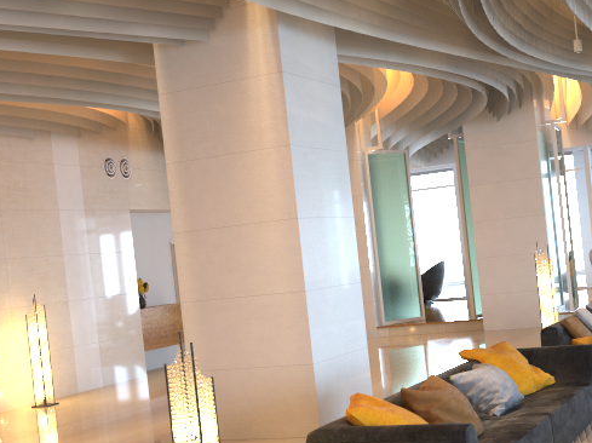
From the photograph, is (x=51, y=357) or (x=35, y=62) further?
(x=51, y=357)

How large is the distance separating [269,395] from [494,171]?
389 inches

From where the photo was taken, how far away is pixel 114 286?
16.2 m

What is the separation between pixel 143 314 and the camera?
16.8 m

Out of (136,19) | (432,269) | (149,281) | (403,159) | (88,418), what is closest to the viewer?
(136,19)

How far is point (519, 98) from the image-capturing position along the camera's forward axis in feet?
58.1

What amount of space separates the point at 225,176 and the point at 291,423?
222 cm

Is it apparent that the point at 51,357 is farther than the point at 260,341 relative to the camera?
Yes

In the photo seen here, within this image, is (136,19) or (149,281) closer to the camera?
(136,19)

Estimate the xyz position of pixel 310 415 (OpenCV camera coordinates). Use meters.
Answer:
(0.12, 1.66, 9.10)

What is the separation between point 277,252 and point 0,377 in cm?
606

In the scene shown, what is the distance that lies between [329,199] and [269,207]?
763mm

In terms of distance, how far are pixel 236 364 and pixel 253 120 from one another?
214 centimetres

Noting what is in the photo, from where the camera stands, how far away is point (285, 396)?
30.2ft

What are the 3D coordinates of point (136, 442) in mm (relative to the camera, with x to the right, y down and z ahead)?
(-1479, 2047, 9894)

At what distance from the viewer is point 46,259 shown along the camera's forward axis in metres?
14.9

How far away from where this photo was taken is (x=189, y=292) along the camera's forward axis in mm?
9604

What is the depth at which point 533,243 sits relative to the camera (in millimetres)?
17872

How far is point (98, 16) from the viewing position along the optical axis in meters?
8.60

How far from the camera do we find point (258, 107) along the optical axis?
929cm

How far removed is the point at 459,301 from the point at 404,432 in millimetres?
19807

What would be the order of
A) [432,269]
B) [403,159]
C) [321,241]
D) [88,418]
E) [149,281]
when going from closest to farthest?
[321,241]
[88,418]
[149,281]
[403,159]
[432,269]

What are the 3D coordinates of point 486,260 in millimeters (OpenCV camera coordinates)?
(3241, 674, 18218)
